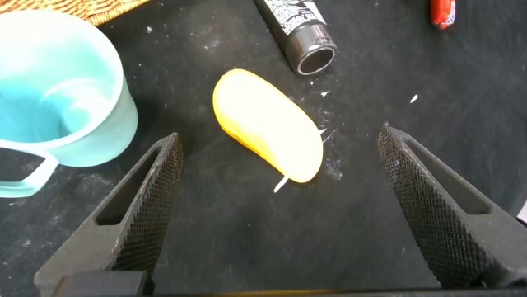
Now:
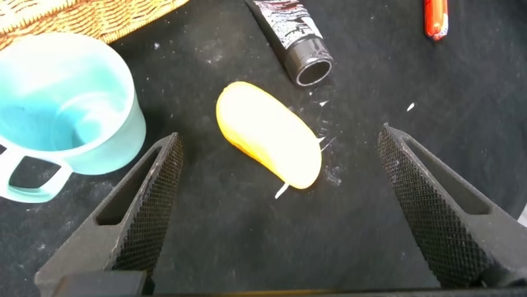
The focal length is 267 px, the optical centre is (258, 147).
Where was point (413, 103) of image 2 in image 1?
[417, 95]
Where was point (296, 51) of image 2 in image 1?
[298, 38]
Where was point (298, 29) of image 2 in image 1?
[300, 14]
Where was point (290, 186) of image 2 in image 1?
[289, 180]
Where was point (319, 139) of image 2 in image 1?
[320, 131]
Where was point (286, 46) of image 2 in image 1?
[287, 32]
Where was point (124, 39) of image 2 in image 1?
[114, 21]
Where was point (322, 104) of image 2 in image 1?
[324, 94]
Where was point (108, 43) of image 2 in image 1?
[96, 25]
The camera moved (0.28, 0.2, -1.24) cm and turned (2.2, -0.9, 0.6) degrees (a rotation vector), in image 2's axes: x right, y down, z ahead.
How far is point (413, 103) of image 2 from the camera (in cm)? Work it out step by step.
Match in image 1: (417, 95)
Lens distortion: small
With the camera's turn undone = (417, 95) rotated by (-2.2, 0.9, -0.6) degrees = (421, 103)
Parallax in x = 421 − 413 = 8 px, too small to triangulate
Depth ≈ 35.0 cm
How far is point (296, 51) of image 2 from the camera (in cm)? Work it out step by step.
Match in image 1: (298, 38)
Lens distortion: small
With the camera's turn undone = (298, 38) rotated by (-2.2, 0.9, -0.6) degrees = (301, 49)
Parallax in x = 301 − 296 = 5 px, too small to triangulate
Depth ≈ 27.8 cm
